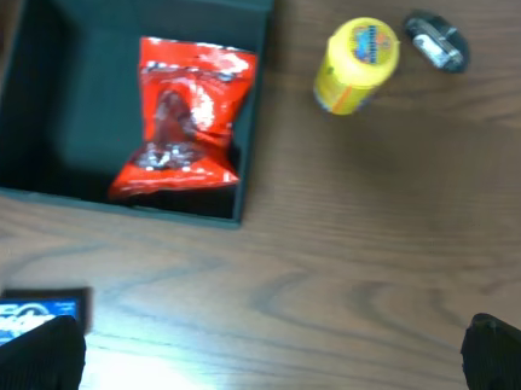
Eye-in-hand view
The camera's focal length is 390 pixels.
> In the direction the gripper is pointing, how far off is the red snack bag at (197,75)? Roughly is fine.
29 centimeters
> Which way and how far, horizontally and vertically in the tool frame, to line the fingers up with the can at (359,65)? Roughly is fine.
7 centimeters to the right, then 4 centimeters up
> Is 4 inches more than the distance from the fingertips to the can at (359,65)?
nope
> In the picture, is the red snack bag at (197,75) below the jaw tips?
nope
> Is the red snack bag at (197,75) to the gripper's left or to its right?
left
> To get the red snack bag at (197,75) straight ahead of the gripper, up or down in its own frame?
up
